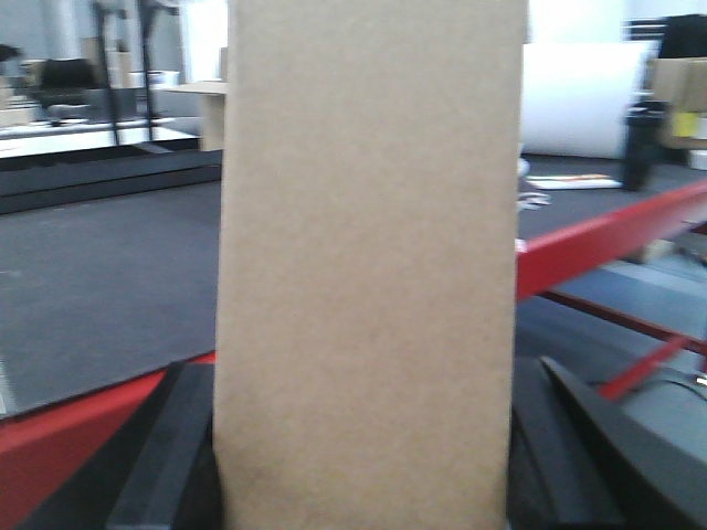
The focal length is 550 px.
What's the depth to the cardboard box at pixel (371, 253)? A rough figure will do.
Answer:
0.09 m
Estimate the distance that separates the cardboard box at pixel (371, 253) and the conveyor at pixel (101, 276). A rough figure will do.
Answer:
0.87 m
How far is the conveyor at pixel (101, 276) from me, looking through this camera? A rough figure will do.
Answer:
0.86 m
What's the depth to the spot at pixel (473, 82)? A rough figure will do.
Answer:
0.09 m
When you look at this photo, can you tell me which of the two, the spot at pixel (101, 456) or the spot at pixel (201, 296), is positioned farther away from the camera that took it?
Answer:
The spot at pixel (201, 296)
